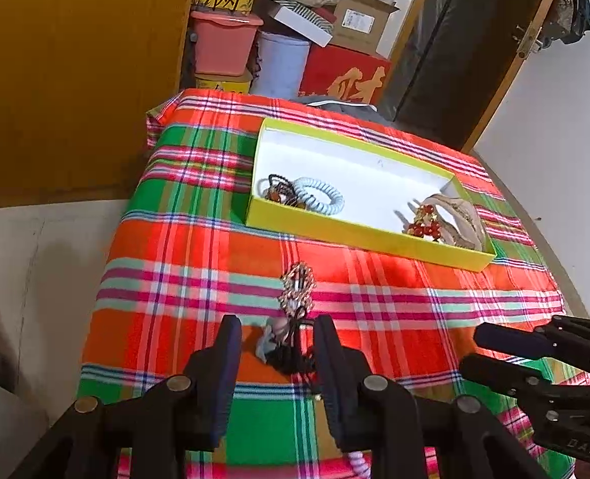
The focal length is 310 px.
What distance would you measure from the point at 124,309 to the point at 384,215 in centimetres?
27.2

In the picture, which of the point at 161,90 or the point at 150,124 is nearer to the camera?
the point at 150,124

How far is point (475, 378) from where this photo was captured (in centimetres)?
15.1

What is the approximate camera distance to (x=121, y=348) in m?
0.169

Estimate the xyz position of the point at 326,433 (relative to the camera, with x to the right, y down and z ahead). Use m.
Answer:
(0.022, 0.125, 0.174)

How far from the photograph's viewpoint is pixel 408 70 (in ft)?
5.392

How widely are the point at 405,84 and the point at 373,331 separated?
1.938 m

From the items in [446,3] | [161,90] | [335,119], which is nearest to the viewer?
[335,119]

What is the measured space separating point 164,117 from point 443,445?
0.517 meters

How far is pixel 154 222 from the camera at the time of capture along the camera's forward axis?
24.1 cm

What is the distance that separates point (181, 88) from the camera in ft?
2.530

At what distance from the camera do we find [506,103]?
1.585 meters

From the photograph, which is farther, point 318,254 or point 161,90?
point 161,90

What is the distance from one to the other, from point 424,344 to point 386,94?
1.883 m

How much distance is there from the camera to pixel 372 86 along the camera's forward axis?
1.226 m

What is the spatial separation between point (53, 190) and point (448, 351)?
1.023 m

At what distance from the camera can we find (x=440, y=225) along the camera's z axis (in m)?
0.335

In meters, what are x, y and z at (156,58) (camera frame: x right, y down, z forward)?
(-0.309, -0.415, 0.575)

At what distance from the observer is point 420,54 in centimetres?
156.5

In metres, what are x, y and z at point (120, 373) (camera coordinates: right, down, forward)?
(-0.107, 0.083, 0.158)

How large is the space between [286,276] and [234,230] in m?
0.059

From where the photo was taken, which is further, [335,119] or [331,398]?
[335,119]

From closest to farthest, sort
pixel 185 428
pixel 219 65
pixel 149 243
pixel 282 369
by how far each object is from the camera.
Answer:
pixel 185 428 < pixel 282 369 < pixel 149 243 < pixel 219 65
